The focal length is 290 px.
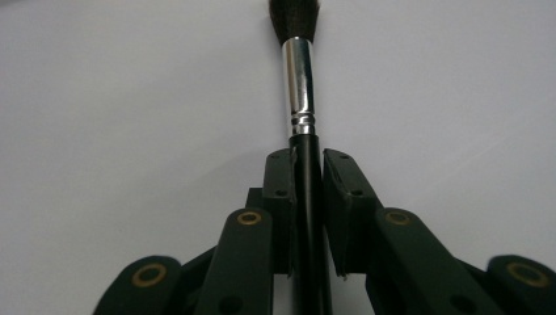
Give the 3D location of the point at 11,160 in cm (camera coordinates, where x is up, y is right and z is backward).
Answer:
(-0.1, -10.9, -11.5)

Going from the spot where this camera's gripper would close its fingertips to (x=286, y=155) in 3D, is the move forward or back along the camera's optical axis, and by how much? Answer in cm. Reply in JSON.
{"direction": "back", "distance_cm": 1.9}

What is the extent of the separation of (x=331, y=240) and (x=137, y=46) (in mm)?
126

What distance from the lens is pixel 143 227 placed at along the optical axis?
4.18 inches

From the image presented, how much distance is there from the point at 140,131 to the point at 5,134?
2.23 inches

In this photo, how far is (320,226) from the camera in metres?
0.089

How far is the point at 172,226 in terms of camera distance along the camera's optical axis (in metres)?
0.106

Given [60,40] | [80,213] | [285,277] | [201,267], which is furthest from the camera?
[60,40]

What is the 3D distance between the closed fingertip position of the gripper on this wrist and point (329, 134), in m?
0.022

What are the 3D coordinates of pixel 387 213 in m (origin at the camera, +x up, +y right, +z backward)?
(-0.014, 0.027, -0.071)

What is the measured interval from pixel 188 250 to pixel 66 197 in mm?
53

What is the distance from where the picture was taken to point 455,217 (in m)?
0.109

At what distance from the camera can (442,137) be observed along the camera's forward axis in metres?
0.121

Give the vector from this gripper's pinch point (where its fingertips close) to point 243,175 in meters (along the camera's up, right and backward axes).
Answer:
(0.000, -0.024, 0.000)

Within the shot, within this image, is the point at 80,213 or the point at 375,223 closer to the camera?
the point at 375,223

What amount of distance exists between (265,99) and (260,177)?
36mm

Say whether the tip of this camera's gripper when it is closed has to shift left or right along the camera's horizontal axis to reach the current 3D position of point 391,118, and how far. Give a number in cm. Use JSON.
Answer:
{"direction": "right", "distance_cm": 4.0}

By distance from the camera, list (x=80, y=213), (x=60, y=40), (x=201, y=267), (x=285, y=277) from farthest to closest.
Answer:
(x=60, y=40)
(x=80, y=213)
(x=285, y=277)
(x=201, y=267)

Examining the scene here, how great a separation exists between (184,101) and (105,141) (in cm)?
3.6

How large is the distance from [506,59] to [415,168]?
0.256 ft

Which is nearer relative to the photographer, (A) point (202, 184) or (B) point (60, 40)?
(A) point (202, 184)

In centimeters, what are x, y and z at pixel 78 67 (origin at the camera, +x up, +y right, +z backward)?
(4.2, -9.4, -13.2)

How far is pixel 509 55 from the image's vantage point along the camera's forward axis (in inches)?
5.39

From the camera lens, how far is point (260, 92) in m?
0.128

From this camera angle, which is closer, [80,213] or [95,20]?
[80,213]

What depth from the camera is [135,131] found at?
4.73 inches

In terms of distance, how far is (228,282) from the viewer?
51 mm
